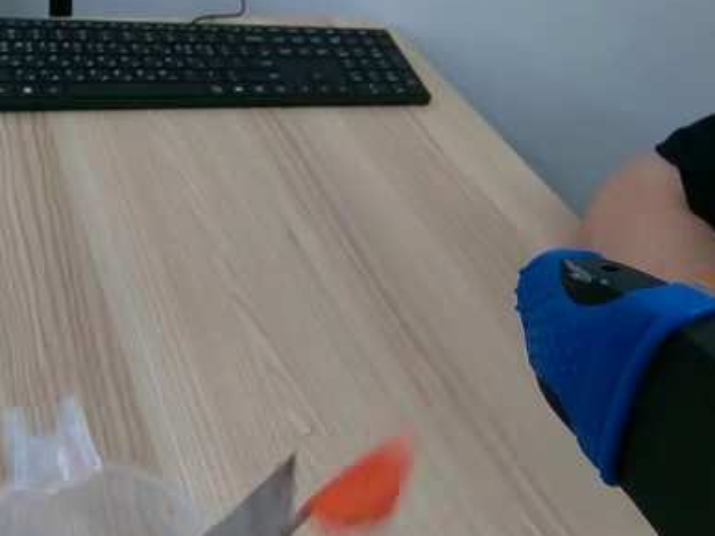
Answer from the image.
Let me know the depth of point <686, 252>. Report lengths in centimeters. 50.1
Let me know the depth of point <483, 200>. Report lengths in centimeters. 60.4
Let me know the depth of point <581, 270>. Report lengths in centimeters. 10.3
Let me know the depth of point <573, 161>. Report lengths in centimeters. 82.2
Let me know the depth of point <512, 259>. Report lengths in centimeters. 55.7
